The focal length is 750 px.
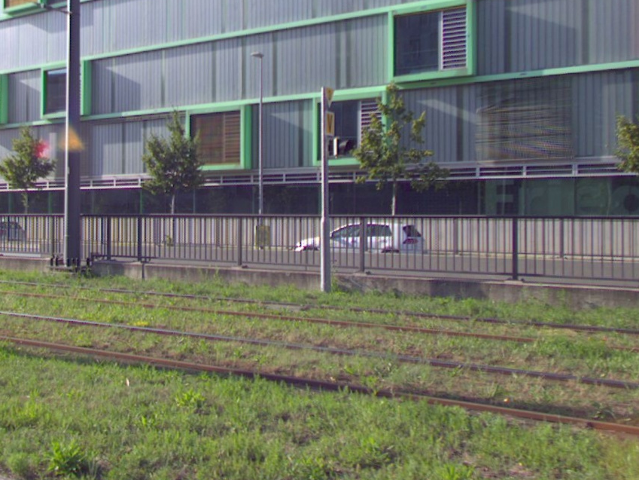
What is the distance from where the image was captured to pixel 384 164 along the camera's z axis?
30.1 meters

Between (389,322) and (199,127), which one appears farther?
(199,127)

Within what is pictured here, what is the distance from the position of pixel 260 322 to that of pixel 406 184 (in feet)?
87.7

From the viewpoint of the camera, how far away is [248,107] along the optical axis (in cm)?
3937

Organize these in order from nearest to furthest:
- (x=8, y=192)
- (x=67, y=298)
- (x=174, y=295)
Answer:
1. (x=67, y=298)
2. (x=174, y=295)
3. (x=8, y=192)

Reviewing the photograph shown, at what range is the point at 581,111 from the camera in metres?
33.3

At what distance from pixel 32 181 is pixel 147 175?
8.72 metres

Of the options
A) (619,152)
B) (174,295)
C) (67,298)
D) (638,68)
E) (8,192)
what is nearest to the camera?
(67,298)

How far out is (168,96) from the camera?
41.6 meters

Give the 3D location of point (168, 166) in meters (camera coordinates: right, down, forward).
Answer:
(-7.05, -3.35, 34.87)

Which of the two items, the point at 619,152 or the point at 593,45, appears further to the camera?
the point at 593,45

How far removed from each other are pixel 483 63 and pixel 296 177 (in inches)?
392

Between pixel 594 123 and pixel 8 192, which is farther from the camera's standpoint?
pixel 8 192

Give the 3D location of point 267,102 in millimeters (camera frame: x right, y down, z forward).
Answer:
(-2668, -6850, 38740)

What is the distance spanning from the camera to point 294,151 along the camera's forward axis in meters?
38.4

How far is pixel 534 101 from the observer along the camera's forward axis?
111ft

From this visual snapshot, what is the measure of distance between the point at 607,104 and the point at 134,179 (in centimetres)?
2394

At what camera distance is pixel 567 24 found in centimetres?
3336

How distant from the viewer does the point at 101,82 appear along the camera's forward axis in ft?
143

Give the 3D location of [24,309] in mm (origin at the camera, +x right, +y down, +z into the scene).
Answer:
(-4352, 1035, 10640)

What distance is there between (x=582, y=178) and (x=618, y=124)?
18.4ft

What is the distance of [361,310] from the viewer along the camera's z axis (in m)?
11.4

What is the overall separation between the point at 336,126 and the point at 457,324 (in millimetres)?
4447
